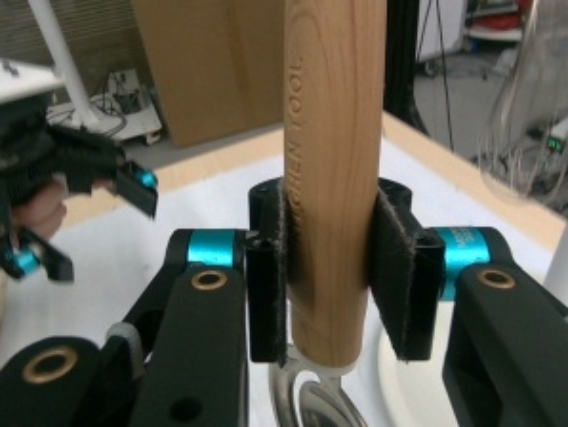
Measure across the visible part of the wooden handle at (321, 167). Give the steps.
Actual size ≈ 1.9 cm
Edges: (286, 166), (376, 169)
Size in pixels = √((376 − 286)² + (169 − 166)²) = 90 px
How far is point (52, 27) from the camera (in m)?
1.810
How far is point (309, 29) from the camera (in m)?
0.081
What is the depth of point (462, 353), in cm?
6.8
